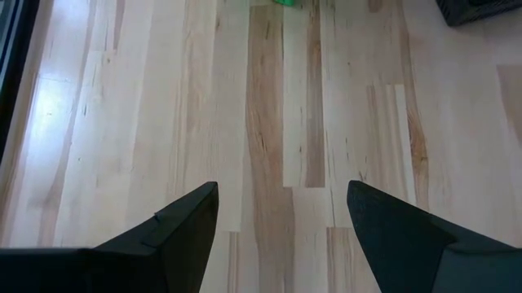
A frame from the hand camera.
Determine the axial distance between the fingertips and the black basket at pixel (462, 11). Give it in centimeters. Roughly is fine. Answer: Roughly 20cm.
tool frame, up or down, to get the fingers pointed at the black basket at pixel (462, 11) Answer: It's up.
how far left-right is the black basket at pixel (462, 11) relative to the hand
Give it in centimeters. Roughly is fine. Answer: 19cm right, approximately.
